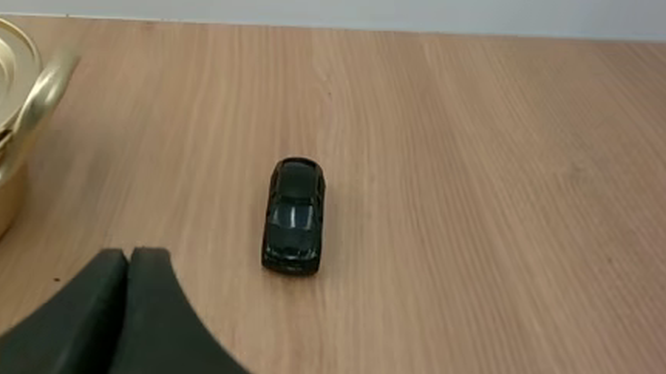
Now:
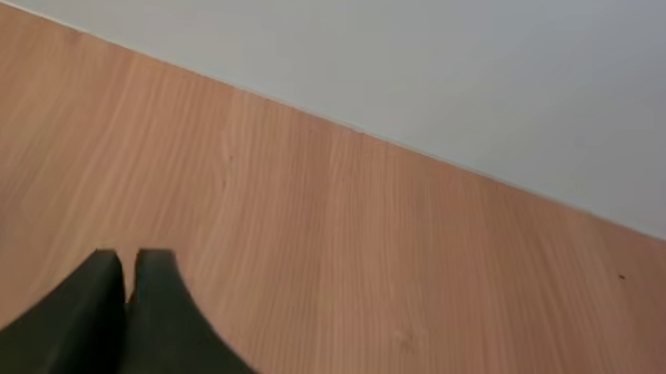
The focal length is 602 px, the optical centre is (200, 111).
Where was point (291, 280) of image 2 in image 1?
[427, 149]
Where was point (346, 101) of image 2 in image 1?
[422, 5]
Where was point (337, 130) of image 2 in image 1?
[423, 37]
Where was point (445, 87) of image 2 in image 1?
out of view
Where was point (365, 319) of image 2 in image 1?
[519, 163]
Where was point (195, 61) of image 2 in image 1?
[266, 15]
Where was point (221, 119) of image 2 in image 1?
[307, 52]
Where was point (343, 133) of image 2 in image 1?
[430, 37]
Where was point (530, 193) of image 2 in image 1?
[648, 42]
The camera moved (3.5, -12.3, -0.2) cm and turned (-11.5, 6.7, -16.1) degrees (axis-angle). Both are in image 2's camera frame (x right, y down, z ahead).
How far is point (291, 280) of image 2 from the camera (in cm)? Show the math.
Same point in image 1: (427, 149)
Lens distortion: small
With the camera's turn undone = (427, 149) rotated by (11.5, -6.7, 16.1) degrees = (348, 80)
Parallax in y = 80 - 280 = -200 px
Pixels from centre = 80 - 111 = -31 px
Depth = (focal length × move down - pixels from centre × move ahead) / parallax = (602 × (-12.3) - (-31) × (-0.2)) / (-200) = (-7404.6 - 6.2) / (-200) = -7410.8 / (-200) = 37.1 cm
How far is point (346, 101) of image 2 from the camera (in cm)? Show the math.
Same point in image 1: (422, 5)
Lens distortion: small
With the camera's turn undone = (422, 5) rotated by (11.5, -6.7, 16.1) degrees = (391, -59)
Parallax in y = -59 - 101 = -160 px
Pixels from centre = -59 - 111 = -170 px
Depth = (focal length × move down - pixels from centre × move ahead) / parallax = (602 × (-12.3) - (-170) × (-0.2)) / (-160) = (-7404.6 - 34) / (-160) = -7438.6 / (-160) = 46.5 cm
